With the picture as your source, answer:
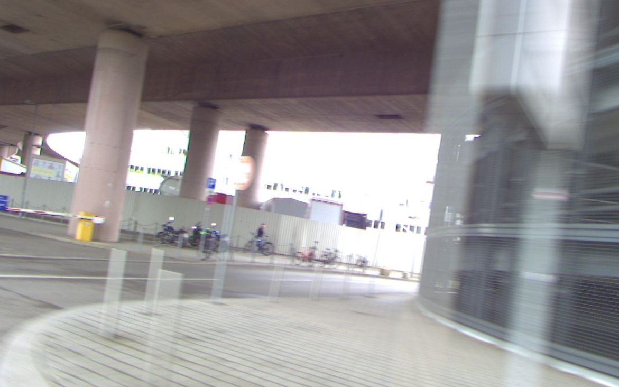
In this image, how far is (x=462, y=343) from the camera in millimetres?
8926

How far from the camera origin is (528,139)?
3.60 metres

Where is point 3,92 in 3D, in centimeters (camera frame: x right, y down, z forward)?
(-2974, -934, 5355)

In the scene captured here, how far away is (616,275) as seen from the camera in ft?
24.2

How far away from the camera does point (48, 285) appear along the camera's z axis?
400 inches

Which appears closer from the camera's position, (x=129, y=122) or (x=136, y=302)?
(x=136, y=302)

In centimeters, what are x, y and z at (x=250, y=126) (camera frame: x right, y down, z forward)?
(-438, -473, 3969)

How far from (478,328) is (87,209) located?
1774 centimetres

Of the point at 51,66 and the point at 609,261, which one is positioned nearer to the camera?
the point at 609,261

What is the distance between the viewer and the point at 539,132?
3412 mm

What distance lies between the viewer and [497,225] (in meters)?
9.68

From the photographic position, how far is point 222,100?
111 ft

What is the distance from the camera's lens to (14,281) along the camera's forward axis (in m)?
9.91

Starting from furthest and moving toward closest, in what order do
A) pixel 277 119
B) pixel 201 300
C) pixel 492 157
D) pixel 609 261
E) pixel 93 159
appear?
pixel 277 119 > pixel 93 159 > pixel 492 157 > pixel 201 300 > pixel 609 261

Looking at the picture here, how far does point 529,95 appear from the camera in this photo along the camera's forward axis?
282 centimetres

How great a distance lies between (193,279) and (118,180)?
938cm

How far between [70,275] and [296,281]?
31.4ft

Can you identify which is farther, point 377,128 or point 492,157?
point 377,128

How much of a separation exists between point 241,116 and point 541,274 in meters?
34.0

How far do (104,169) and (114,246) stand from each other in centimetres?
315

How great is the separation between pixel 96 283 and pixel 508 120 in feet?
34.0

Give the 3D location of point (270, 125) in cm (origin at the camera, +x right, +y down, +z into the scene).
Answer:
(-272, -464, 3767)

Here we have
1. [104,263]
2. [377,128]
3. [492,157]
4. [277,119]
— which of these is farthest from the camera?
[277,119]
